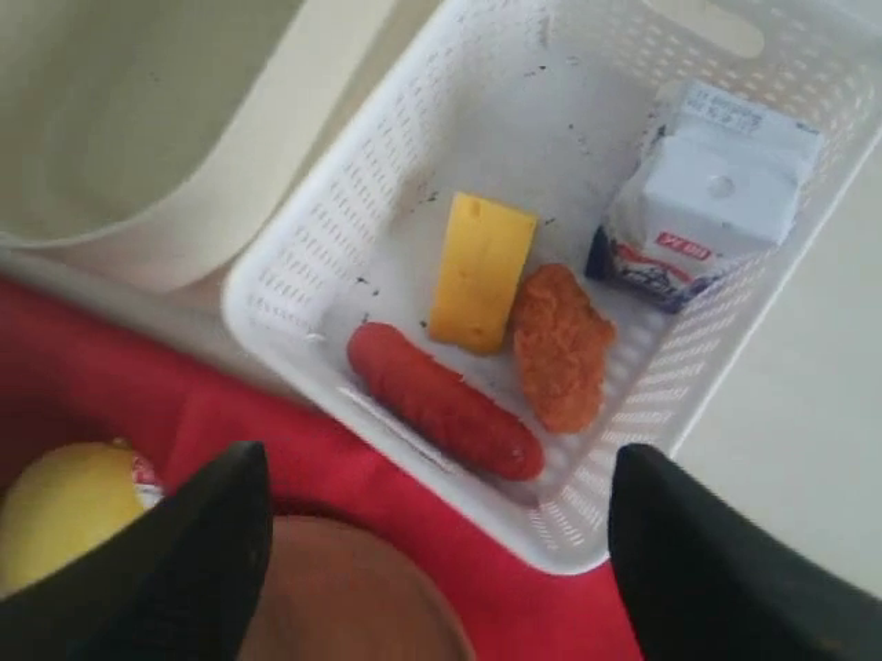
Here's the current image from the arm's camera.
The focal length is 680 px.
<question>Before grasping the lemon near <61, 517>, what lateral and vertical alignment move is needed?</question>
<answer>13.6 centimeters to the left / 8.5 centimeters down</answer>
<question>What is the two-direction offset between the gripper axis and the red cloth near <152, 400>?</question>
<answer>12.3 centimeters to the left / 6.9 centimeters down</answer>
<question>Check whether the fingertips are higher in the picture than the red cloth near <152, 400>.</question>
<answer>no</answer>
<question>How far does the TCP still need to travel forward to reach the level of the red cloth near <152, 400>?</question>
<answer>16.3 centimeters</answer>
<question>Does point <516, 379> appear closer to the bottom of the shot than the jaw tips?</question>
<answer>no</answer>
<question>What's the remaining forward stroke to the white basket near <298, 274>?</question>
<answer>14.5 centimeters</answer>
